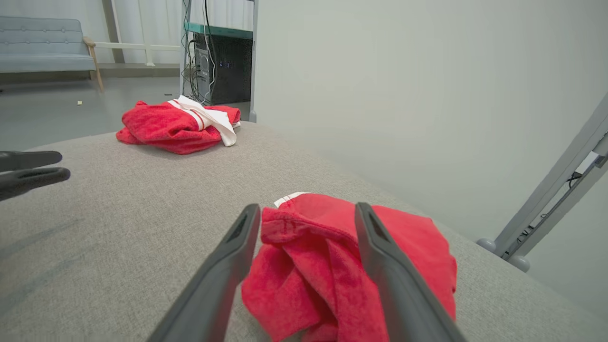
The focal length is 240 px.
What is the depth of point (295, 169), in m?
0.401
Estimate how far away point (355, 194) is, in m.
0.371
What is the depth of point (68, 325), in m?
0.156
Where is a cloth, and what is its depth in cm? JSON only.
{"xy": [178, 126], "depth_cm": 33.7}
